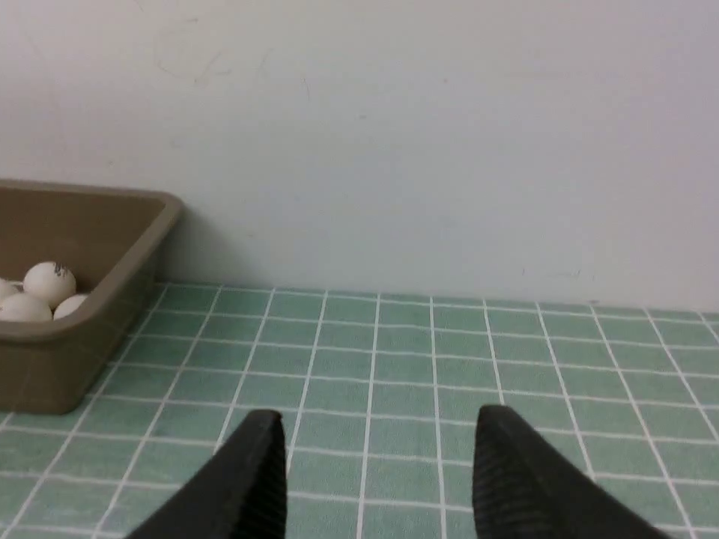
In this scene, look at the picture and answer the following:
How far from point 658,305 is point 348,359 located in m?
0.303

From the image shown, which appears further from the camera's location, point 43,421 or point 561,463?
point 43,421

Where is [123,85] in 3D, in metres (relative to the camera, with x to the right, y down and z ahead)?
(-0.191, -0.149, 0.553)

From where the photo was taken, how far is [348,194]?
59.2 centimetres

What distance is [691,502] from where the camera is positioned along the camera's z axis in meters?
0.416

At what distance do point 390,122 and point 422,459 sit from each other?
0.274 m

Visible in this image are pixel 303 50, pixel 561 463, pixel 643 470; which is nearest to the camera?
pixel 561 463

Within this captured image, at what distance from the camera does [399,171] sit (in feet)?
1.906

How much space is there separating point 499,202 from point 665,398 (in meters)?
0.205

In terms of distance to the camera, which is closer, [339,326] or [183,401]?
[183,401]

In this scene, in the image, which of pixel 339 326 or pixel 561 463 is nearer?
pixel 561 463

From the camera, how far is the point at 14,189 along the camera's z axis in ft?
1.894

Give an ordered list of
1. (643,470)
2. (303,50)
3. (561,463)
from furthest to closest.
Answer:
(303,50) → (643,470) → (561,463)

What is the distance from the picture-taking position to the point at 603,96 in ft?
1.792

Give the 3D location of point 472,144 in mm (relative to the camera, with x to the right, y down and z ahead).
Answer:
(94, -104, 568)

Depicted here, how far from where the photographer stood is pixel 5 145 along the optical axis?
0.579 meters

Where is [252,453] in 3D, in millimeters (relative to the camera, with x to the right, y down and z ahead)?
(-15, 26, 97)

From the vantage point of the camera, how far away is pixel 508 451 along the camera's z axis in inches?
3.75

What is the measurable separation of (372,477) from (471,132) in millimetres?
294

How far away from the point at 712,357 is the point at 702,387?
0.165 ft

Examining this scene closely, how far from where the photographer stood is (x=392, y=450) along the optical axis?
0.445 m

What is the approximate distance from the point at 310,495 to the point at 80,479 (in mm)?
139

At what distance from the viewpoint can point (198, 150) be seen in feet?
1.894
